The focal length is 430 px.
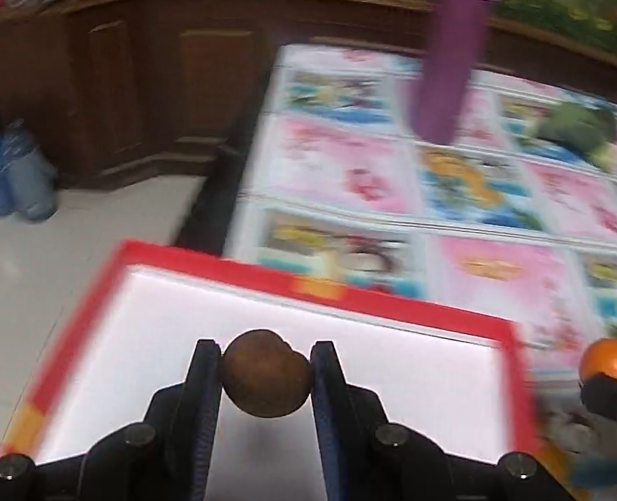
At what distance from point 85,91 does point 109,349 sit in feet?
4.20

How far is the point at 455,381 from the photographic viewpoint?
9.79 inches

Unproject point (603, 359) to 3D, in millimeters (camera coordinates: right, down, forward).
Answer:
(141, 51, 165)

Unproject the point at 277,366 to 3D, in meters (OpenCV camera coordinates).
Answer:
(-0.008, 0.032, 0.114)

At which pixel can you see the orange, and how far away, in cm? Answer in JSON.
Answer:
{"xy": [608, 362], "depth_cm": 16.2}

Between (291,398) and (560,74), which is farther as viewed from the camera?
(560,74)

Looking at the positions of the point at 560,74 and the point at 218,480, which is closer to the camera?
the point at 218,480

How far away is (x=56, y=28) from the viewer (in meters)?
1.01

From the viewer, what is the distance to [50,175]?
51.68 inches

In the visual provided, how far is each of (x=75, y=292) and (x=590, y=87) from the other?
1.80 metres

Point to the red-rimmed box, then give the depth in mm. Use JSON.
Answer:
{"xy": [409, 310], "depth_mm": 259}

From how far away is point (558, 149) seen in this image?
495 mm

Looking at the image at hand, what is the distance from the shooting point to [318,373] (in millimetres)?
108

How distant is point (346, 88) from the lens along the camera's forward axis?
1.722 feet

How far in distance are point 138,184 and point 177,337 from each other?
1.45 meters

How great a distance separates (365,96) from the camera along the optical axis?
519 mm

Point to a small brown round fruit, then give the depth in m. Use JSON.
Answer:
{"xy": [268, 373], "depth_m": 0.113}

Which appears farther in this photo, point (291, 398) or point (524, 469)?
point (291, 398)

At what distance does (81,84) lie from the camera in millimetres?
1171

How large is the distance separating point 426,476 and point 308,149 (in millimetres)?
369
